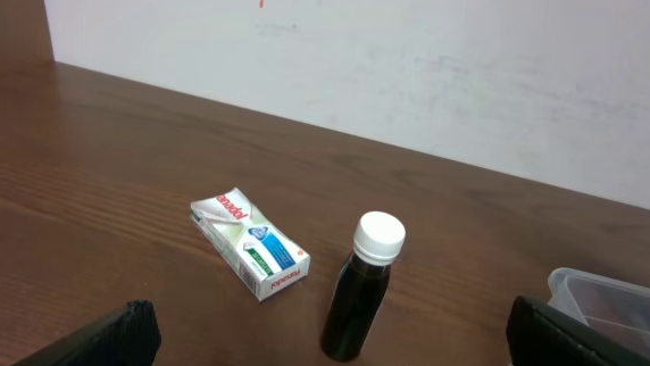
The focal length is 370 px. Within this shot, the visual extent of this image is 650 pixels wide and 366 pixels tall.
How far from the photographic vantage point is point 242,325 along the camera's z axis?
275mm

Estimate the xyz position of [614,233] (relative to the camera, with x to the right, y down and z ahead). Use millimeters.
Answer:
(401, 70, 507)

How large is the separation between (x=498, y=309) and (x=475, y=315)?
1.12 inches

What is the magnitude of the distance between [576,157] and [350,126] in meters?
0.357

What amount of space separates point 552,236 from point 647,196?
0.844 feet

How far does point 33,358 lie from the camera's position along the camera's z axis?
63 millimetres

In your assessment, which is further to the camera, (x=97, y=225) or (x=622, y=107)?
(x=622, y=107)

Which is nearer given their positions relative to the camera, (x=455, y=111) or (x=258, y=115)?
(x=455, y=111)

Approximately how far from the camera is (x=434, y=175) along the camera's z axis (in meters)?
0.550

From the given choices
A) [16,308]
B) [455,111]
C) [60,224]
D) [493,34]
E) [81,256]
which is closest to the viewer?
[16,308]

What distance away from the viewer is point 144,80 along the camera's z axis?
62.7 centimetres

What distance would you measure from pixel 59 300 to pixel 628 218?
719 millimetres

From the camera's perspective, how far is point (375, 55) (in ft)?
1.795

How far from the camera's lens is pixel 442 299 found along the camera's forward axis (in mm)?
339

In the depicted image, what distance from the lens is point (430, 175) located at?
1.796 ft

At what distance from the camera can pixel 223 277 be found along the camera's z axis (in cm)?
31.0

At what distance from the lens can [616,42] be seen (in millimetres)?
491

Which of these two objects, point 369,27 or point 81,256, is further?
point 369,27

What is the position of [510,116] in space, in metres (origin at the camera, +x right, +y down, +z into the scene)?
(0.282, -0.101, 0.559)

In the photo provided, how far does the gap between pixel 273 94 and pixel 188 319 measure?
0.413 meters

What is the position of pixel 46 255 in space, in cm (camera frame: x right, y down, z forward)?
(-22.6, 5.8, 29.4)

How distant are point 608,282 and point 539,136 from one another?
0.377 meters

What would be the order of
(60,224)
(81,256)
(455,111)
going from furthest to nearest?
(455,111)
(60,224)
(81,256)
